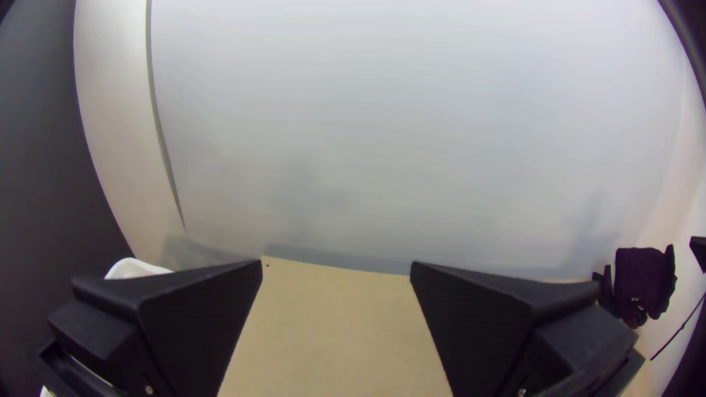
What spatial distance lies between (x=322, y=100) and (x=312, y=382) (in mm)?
516

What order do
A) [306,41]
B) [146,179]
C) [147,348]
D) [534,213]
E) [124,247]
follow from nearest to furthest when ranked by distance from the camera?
1. [147,348]
2. [306,41]
3. [534,213]
4. [146,179]
5. [124,247]

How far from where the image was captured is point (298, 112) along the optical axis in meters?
0.502

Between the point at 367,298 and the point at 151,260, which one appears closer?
the point at 367,298

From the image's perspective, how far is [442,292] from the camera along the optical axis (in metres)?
0.082

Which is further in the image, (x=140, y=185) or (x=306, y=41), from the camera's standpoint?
(x=140, y=185)

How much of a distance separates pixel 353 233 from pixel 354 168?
180mm

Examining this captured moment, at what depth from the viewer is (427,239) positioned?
0.622 meters

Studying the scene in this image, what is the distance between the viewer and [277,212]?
0.652 m

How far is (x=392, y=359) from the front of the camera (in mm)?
368

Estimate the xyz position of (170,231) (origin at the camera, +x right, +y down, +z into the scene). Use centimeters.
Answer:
(-62.4, 10.5, 81.1)

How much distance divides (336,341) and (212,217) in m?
0.525

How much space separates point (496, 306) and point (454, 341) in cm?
2.6

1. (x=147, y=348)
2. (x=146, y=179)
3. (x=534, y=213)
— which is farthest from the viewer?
(x=146, y=179)

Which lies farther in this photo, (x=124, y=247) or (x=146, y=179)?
(x=124, y=247)

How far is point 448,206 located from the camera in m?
0.561

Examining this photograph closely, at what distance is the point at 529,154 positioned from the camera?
17.72 inches

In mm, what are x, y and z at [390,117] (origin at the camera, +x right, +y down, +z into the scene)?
(111, -170, 479)

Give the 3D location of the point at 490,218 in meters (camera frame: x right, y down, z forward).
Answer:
(0.396, 0.039, 0.559)

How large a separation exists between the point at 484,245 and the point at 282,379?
0.590 metres

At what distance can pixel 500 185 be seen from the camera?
1.666ft

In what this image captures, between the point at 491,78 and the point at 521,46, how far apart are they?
0.108 m

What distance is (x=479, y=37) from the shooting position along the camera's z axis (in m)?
0.350
